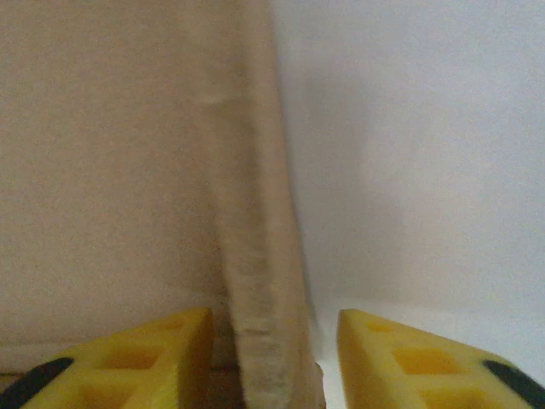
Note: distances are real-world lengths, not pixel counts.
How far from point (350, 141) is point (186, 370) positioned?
2.68 inches

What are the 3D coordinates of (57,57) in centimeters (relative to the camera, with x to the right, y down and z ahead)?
(-6.1, -4.2, 9.4)

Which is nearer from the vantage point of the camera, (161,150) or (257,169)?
(257,169)

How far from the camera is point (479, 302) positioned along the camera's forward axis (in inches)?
3.88

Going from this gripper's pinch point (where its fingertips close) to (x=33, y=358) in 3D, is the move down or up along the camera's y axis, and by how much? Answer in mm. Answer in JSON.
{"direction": "down", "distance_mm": 23}

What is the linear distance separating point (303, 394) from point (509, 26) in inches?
4.04

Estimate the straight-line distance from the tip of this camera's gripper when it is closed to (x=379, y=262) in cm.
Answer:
3.5

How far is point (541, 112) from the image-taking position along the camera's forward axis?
8.3 cm

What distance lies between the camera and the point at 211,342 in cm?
9.2

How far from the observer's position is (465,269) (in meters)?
0.10

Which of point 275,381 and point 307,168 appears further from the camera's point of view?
point 307,168

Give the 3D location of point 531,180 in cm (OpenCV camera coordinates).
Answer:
(6.9, -0.6, 8.8)

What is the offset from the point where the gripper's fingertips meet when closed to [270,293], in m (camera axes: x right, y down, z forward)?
(-0.001, -0.014, -0.021)

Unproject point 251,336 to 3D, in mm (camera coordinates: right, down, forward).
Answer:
(-4, 29, 73)

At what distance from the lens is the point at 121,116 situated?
0.315 feet

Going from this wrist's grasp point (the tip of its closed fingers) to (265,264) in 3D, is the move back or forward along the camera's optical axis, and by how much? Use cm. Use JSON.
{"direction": "back", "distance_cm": 2.0}

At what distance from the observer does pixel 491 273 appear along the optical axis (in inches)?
3.78

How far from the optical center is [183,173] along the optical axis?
0.10 meters

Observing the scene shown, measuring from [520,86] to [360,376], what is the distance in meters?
0.08

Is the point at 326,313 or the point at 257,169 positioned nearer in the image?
the point at 257,169

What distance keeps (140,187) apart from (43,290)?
2.17 inches

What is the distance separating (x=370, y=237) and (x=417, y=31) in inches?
2.17

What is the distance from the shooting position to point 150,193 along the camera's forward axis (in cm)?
10.1

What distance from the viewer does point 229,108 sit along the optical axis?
0.07 meters

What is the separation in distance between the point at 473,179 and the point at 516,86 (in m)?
0.03
